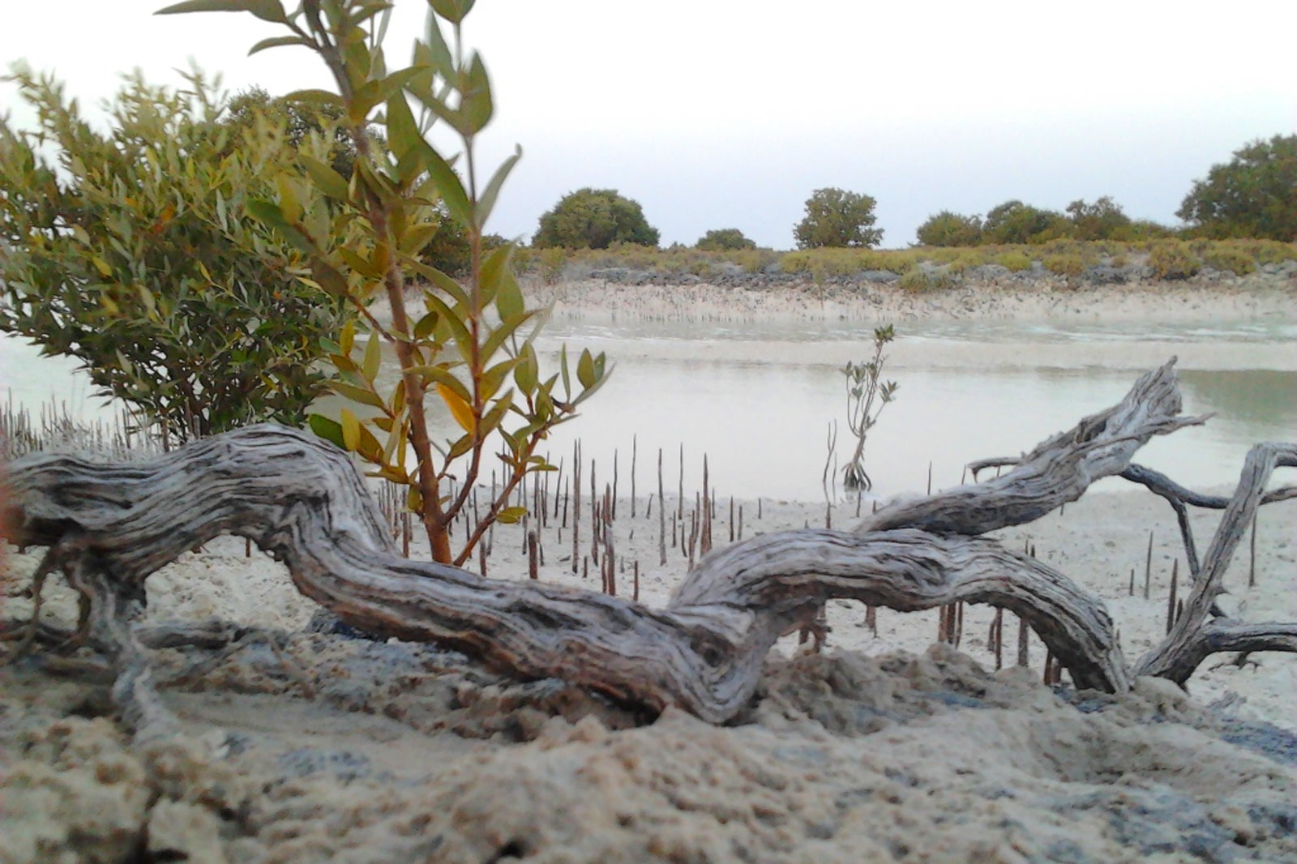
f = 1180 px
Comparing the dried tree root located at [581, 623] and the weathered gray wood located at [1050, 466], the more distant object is the weathered gray wood.
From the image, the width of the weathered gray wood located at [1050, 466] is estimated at 6.3 centimeters.
